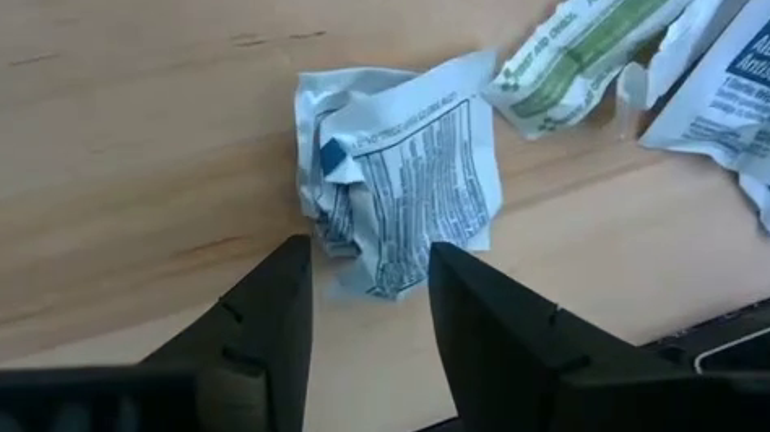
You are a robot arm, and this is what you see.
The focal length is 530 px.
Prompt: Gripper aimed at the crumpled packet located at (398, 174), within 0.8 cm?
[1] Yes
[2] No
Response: 2

